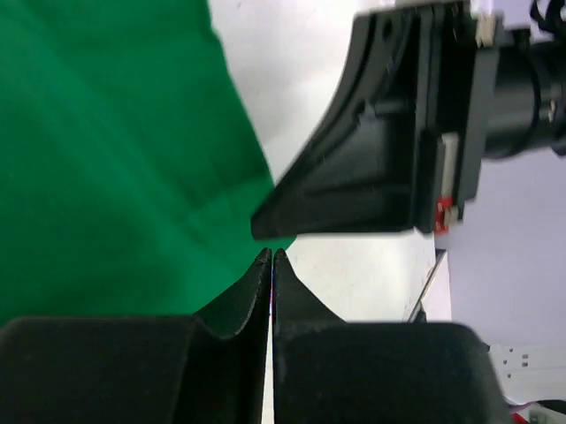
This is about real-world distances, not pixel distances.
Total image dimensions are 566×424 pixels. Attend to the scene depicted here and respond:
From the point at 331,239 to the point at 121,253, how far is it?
234 mm

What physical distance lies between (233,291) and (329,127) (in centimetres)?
9.7

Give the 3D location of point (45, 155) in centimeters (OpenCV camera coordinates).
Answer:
(-10.5, -2.5, 14.7)

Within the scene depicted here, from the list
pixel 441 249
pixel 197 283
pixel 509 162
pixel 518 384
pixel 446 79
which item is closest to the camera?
pixel 446 79

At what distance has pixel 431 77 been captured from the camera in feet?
0.456

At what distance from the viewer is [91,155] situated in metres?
0.161

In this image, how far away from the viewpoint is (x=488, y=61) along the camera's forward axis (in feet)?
0.420

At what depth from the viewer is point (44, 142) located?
0.146m

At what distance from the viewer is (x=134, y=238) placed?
0.180 metres

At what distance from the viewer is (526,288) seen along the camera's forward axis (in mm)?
723

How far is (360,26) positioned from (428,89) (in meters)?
0.047

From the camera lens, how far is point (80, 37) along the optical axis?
0.158 meters

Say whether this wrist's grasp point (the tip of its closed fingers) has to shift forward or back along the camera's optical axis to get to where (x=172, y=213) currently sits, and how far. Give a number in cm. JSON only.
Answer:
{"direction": "forward", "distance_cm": 5.1}

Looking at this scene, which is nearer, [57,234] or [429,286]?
[57,234]

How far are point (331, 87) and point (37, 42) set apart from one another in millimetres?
268

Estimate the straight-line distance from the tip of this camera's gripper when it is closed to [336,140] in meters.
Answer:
0.066

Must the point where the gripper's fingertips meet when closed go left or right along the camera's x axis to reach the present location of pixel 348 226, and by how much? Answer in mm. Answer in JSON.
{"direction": "right", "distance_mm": 38}

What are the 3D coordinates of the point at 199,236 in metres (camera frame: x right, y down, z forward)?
(-0.056, 0.013, 0.216)

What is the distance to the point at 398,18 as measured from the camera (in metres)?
0.130

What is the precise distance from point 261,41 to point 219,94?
7.5 cm

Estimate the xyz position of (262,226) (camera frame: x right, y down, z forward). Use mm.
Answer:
(-13, 6, 173)

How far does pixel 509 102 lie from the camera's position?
0.493 ft

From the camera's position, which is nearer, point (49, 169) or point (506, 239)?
point (49, 169)

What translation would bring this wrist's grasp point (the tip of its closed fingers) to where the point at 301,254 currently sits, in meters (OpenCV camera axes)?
(0.020, 0.013, 0.176)

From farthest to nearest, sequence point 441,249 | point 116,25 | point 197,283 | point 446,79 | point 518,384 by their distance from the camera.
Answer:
1. point 441,249
2. point 518,384
3. point 197,283
4. point 116,25
5. point 446,79

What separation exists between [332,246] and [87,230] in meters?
0.255

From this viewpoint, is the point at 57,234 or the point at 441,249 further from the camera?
the point at 441,249
